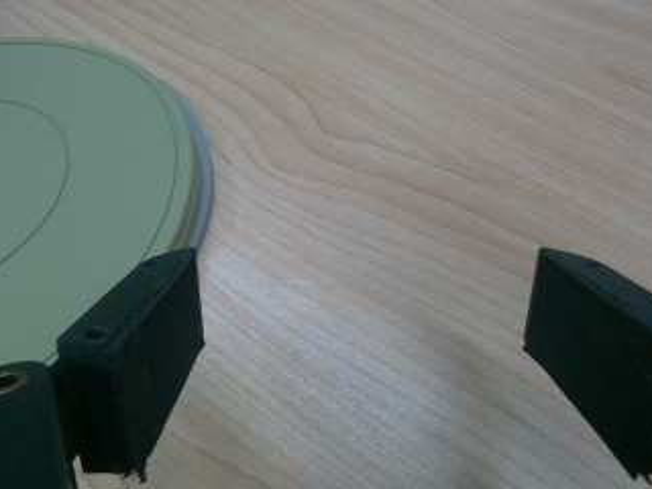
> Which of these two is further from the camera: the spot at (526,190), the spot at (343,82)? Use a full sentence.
Comparing the spot at (526,190) with the spot at (343,82), the object at greater depth is the spot at (343,82).
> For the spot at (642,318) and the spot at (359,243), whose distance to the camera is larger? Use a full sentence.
In terms of distance to the camera, between the spot at (642,318) and the spot at (359,243) the larger belongs to the spot at (359,243).
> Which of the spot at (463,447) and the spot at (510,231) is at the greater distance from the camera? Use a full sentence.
Of the spot at (463,447) and the spot at (510,231), the one with the larger depth is the spot at (510,231).
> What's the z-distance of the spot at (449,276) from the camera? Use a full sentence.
Looking through the camera, the spot at (449,276) is about 0.138 m away.
